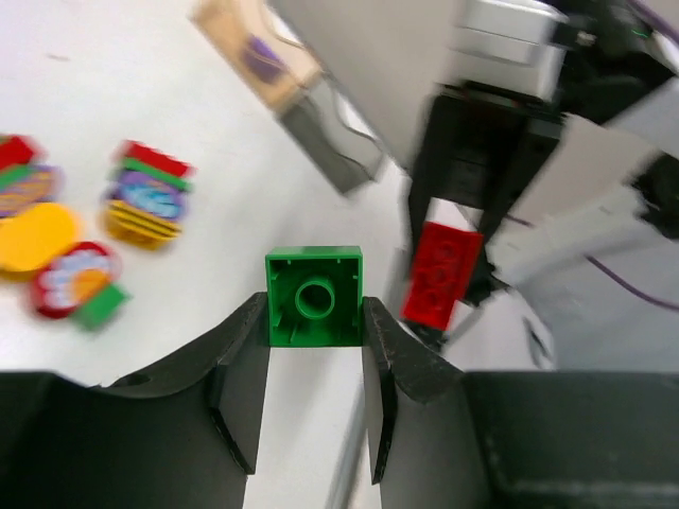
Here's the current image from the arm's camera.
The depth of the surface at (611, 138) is 0.747m.
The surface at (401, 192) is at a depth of 0.790m.
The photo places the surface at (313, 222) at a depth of 0.575m.
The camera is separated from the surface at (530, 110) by 0.237m.
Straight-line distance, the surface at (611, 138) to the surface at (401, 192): 0.389m.
